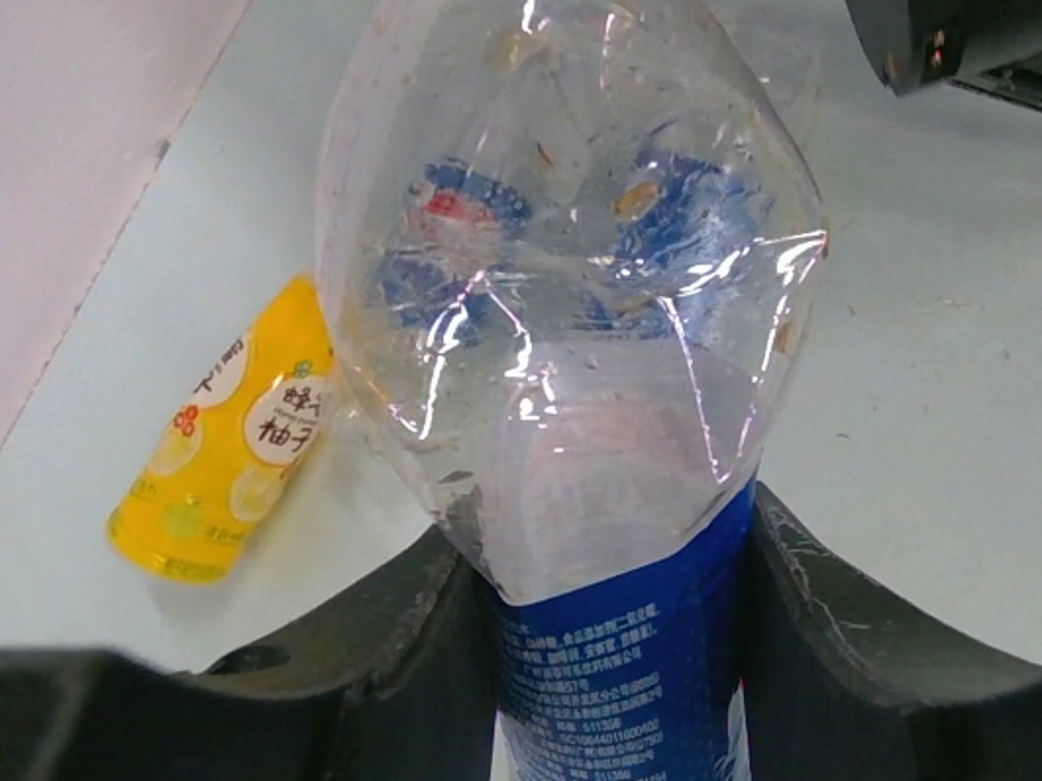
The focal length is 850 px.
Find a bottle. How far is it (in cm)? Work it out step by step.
Pixel: (240, 434)
Opposite edges: (189, 399), (293, 470)
Size in the image = sqrt((293 - 189)^2 + (470 - 399)^2) = 126 px
Actual size ≈ 6.2 cm
Distance from the camera = focal length * actual size / size in the image = 850 * 6.2 / 126 = 41.8 cm
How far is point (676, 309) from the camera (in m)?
0.100
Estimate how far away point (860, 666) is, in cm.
7.0
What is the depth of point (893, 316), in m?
0.341
